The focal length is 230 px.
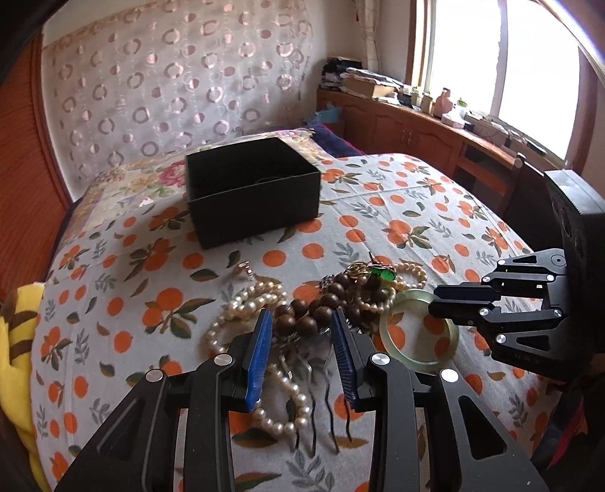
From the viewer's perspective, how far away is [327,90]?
172.2cm

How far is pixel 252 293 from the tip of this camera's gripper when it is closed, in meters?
0.061

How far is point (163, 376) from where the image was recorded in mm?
63

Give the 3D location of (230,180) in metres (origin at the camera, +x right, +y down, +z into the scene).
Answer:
(-0.097, -0.103, 0.289)

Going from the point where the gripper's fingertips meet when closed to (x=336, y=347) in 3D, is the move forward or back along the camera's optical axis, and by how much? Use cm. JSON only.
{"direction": "back", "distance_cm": 3.1}

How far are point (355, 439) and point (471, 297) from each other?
0.138 m

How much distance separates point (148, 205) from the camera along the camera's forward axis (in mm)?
270

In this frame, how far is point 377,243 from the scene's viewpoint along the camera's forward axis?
22.8 centimetres

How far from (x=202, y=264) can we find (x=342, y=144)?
1160 millimetres

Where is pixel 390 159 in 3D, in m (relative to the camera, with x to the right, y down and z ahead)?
(0.166, -0.184, 0.388)

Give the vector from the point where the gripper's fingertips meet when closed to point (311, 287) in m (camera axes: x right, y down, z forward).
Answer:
(0.007, -0.010, 0.059)

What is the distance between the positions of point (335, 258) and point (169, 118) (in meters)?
2.001

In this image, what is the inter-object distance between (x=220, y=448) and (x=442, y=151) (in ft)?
4.872

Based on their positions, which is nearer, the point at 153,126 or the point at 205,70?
the point at 205,70

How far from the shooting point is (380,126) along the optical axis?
4.658ft

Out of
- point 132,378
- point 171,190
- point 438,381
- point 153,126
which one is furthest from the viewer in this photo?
point 153,126

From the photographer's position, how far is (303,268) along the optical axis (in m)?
0.203

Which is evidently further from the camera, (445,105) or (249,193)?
(445,105)

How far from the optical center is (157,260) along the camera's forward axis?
203 mm

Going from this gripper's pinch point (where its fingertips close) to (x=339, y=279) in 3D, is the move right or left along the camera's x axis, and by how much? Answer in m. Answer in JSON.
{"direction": "right", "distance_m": 0.028}

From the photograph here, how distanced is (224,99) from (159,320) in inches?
80.06

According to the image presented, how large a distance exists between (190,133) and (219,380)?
211.3 centimetres

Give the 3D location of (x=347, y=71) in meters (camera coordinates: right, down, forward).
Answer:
(0.365, -1.508, 1.415)

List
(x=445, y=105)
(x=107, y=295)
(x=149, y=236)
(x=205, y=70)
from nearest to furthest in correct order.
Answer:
1. (x=107, y=295)
2. (x=149, y=236)
3. (x=445, y=105)
4. (x=205, y=70)

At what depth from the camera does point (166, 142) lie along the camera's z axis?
1550 mm

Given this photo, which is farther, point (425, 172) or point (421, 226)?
point (425, 172)

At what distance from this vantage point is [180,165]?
0.977m
